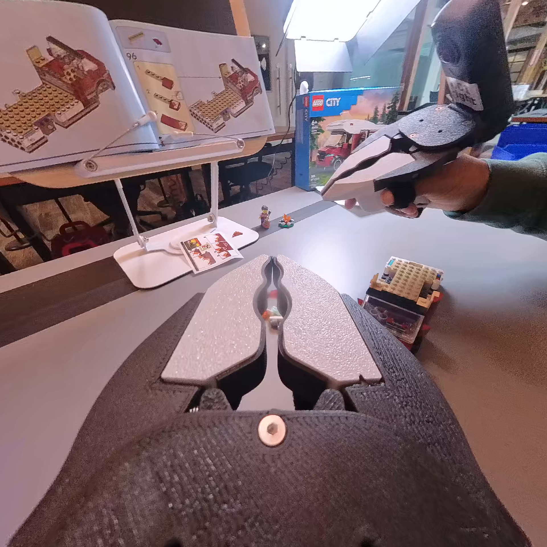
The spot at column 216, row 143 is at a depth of 0.319m.
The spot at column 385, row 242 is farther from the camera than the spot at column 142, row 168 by 0.110m.
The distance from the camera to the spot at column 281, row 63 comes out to 4.558m.
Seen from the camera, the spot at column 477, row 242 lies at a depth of 0.384m.
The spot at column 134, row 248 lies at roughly 0.418m from the camera.
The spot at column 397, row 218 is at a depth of 0.479m.
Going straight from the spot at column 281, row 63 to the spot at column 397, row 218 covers 5.748m.
